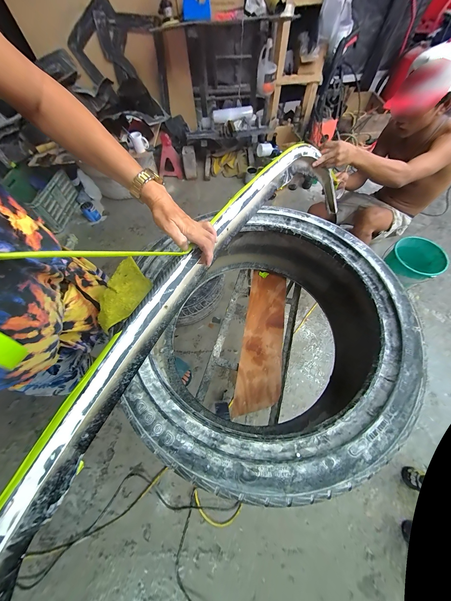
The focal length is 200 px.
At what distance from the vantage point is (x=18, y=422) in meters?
1.084

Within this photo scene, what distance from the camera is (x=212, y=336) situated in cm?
126.9

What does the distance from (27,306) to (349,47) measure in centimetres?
257.4

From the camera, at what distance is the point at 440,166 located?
2.907 ft

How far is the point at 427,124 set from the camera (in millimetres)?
871

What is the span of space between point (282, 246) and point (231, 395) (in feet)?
2.757

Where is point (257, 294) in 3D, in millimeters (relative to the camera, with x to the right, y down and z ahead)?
(118, -22, 734)

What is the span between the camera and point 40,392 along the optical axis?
0.542 metres

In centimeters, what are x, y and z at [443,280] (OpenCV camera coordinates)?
(160.1, -14.9, 144.8)

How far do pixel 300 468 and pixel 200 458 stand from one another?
15.4cm

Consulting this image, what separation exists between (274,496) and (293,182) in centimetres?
230.9

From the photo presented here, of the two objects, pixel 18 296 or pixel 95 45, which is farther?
pixel 95 45

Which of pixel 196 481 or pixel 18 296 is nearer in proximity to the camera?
pixel 18 296

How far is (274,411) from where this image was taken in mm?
570

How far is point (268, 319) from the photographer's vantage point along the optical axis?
69.0 centimetres

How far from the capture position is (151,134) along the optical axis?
5.379 ft

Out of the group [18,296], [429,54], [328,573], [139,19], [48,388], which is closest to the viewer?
[18,296]

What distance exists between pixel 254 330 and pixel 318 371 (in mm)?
720

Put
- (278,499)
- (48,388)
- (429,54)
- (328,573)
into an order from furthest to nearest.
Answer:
1. (328,573)
2. (429,54)
3. (48,388)
4. (278,499)

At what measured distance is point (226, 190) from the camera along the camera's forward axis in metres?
2.054

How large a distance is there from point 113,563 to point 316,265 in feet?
4.818

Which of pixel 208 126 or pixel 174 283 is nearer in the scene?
pixel 174 283

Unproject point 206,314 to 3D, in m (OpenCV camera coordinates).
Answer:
(-0.122, 0.091, 1.260)
